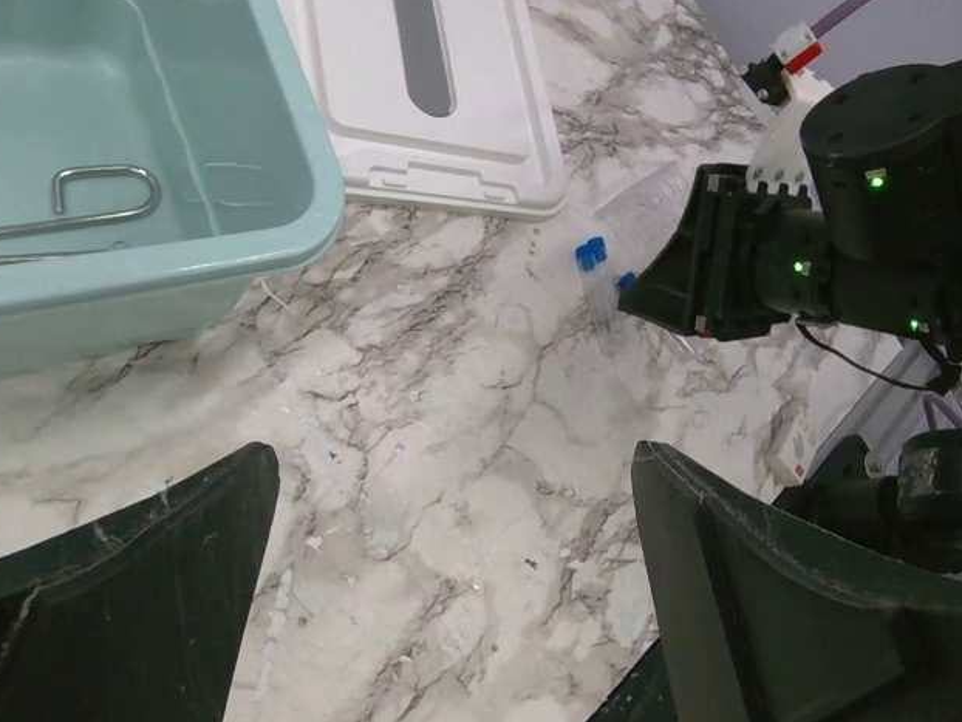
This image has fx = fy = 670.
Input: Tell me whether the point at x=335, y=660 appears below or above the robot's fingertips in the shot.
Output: In the shot, the point at x=335, y=660 is below the robot's fingertips.
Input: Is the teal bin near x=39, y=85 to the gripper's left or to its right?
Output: For the teal bin near x=39, y=85, it's left.
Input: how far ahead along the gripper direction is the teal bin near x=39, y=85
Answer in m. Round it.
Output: That'd be 0.25 m.
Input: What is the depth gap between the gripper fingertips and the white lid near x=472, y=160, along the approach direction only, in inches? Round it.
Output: I'd say 13 in.
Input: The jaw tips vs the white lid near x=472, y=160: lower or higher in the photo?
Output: In the photo, the jaw tips appear lower than the white lid near x=472, y=160.
